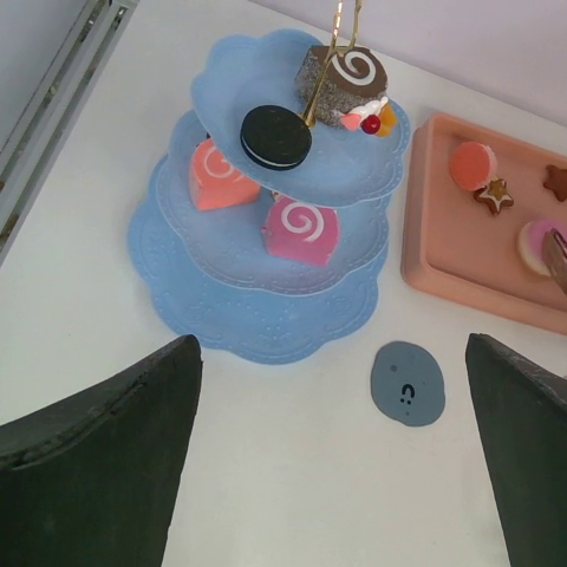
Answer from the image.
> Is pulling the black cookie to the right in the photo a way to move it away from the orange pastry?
No.
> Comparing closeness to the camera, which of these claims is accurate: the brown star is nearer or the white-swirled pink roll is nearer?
The white-swirled pink roll is nearer.
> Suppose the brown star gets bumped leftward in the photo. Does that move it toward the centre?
Yes.
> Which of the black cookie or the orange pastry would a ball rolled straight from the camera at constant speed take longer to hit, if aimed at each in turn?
The orange pastry.
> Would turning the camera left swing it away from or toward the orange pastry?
Away from.
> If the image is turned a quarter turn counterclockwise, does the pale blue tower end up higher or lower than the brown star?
Lower.
